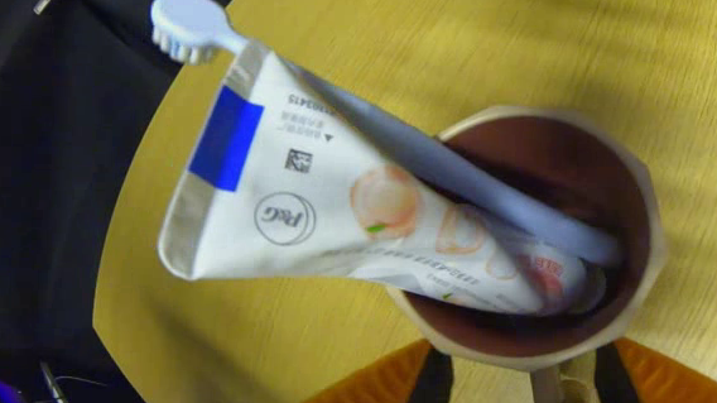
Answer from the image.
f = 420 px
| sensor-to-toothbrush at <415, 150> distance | 9.4 centimetres |
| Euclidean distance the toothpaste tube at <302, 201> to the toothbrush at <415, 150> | 3.5 centimetres |
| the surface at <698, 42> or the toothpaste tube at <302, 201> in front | the toothpaste tube at <302, 201> |
